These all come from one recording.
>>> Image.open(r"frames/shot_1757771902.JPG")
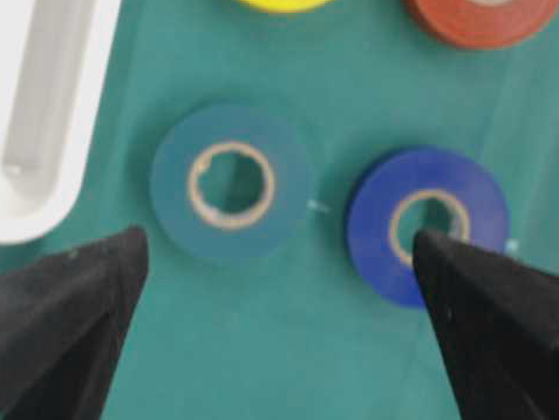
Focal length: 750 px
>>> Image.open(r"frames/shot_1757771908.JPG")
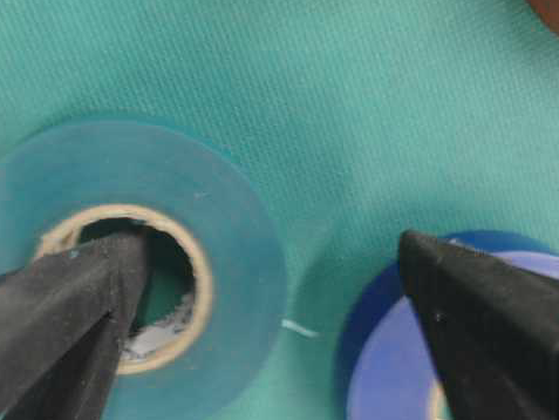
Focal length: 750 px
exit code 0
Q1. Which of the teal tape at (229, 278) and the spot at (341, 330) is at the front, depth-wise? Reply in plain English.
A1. Of the teal tape at (229, 278) and the spot at (341, 330), nearest the camera position is the teal tape at (229, 278).

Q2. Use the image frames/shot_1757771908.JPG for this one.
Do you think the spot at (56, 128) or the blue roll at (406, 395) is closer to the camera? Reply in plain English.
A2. In the comparison between the spot at (56, 128) and the blue roll at (406, 395), the closer to the camera is the spot at (56, 128).

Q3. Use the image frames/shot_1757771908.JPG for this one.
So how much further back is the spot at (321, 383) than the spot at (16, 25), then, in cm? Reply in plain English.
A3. Relative to the camera, the spot at (321, 383) is deeper than the spot at (16, 25) by 3.1 cm.

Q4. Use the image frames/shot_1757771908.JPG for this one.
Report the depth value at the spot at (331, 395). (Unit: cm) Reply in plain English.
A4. The camera's distance to the spot at (331, 395) comes out to 19.1 cm.

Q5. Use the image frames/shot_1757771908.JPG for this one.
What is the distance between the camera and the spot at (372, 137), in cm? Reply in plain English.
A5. The z-distance from the camera to the spot at (372, 137) is 17.8 cm.

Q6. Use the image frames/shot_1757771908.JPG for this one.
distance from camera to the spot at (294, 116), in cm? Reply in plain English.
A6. From where the picture was taken, the spot at (294, 116) is about 17.4 cm away.

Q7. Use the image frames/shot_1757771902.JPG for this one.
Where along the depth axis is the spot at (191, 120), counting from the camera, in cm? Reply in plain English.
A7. The camera sees the spot at (191, 120) at a depth of 32.8 cm.

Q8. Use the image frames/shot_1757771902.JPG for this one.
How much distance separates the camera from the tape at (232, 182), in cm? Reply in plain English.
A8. The distance from the camera to the tape at (232, 182) is 34.8 cm.

